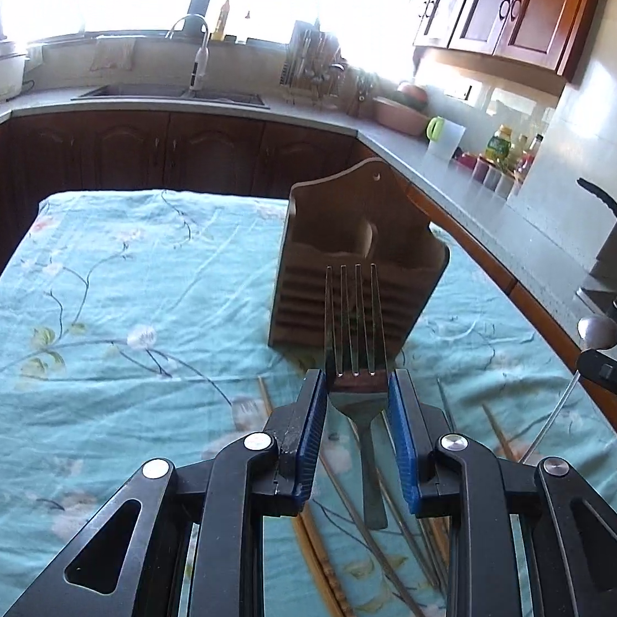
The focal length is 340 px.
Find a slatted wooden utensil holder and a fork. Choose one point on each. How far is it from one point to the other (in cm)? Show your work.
Slatted wooden utensil holder: pixel (353, 217), depth ≈ 32.0 cm
Fork: pixel (357, 374), depth ≈ 13.5 cm
Offset across the image ≈ 10.4 cm
Depth offset = 32.0 - 13.5 = 18.5 cm
Distance = √(offset across the image² + depth offset²) = √(10.4² + 18.5²) = 21.2 cm
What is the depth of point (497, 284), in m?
0.66
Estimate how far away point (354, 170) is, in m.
0.30
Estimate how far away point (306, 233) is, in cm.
31.4
